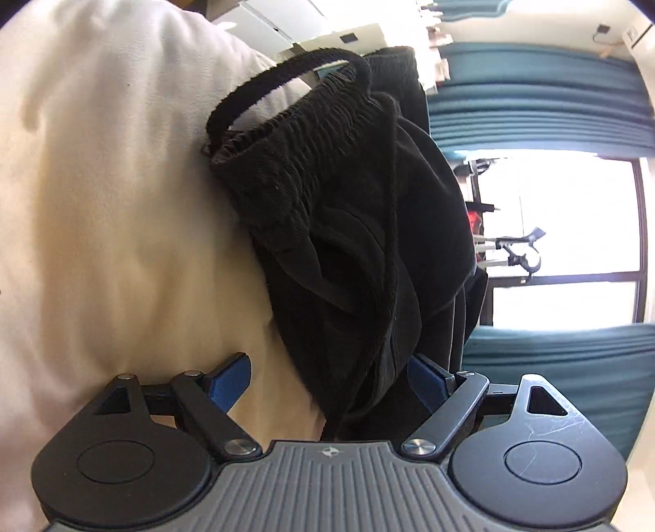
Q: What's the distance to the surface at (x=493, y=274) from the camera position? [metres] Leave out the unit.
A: 1.87
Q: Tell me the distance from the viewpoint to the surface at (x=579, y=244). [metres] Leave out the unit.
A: 1.60
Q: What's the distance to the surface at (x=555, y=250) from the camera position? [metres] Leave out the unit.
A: 1.69
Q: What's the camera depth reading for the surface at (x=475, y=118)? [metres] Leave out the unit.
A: 1.52
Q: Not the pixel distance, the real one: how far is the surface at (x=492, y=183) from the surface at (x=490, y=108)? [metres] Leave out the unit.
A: 0.54
